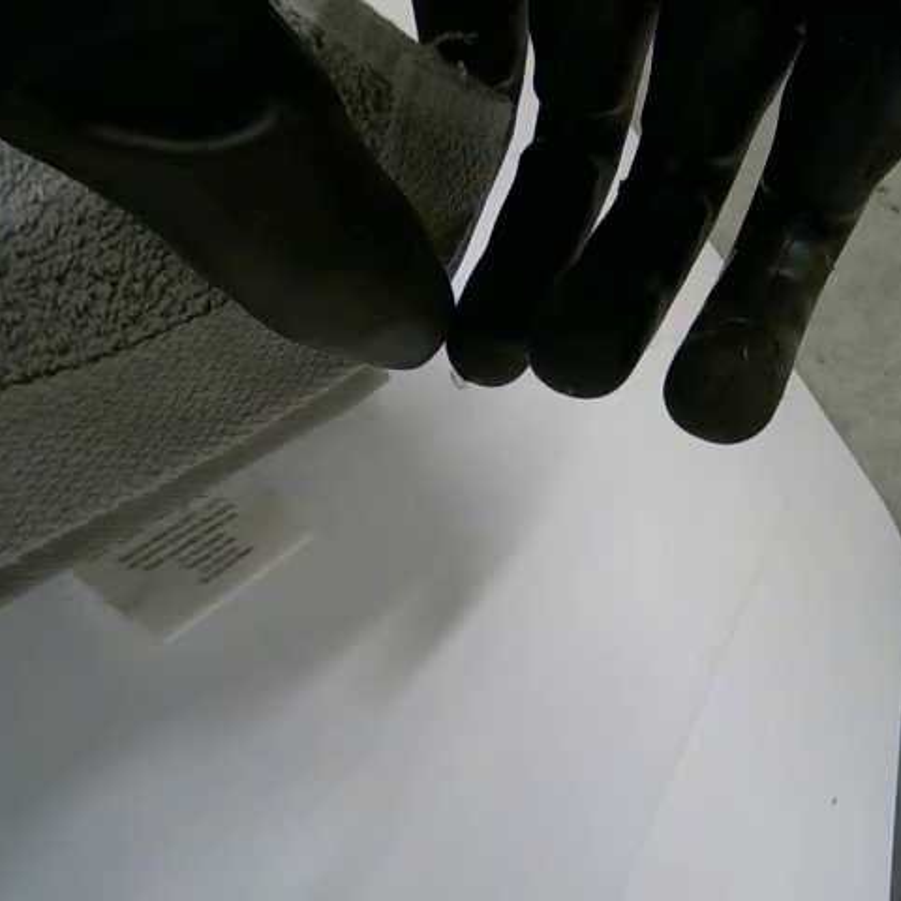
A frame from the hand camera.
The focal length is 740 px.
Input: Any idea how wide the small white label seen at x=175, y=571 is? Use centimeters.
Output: roughly 2.2 centimeters
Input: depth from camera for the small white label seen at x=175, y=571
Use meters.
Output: roughly 0.153 meters
